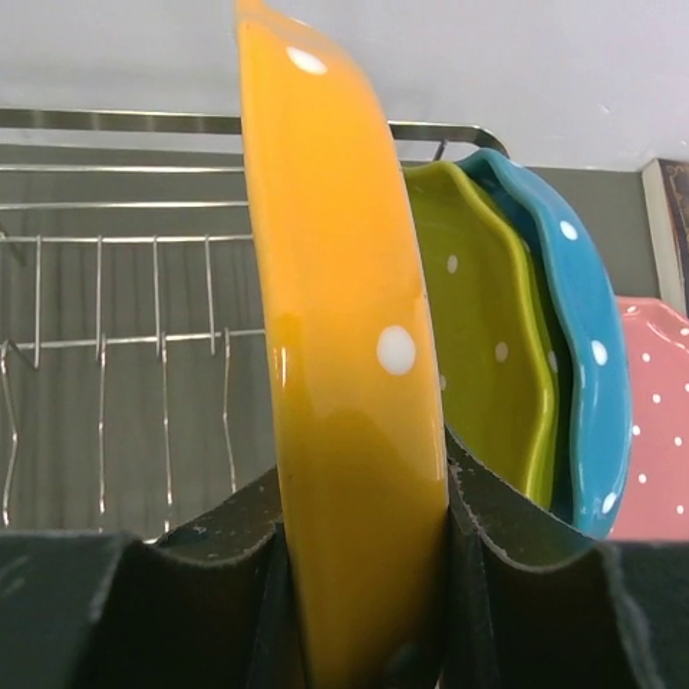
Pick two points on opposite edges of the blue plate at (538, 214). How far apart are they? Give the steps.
Actual size ≈ 12.3 cm
Edge pixels: (516, 164), (621, 497)
Size in pixels = sqrt((621 - 516)^2 + (497 - 164)^2) = 349 px
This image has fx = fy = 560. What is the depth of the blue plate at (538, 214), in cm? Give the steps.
Depth = focal length * actual size / size in pixels = 560 * 12.3 / 349 = 19.7 cm
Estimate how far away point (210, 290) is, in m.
0.344
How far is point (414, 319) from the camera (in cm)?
8.2
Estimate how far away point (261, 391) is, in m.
0.339
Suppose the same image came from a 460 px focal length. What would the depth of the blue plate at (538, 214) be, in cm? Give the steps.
Depth = focal length * actual size / size in pixels = 460 * 12.3 / 349 = 16.2 cm
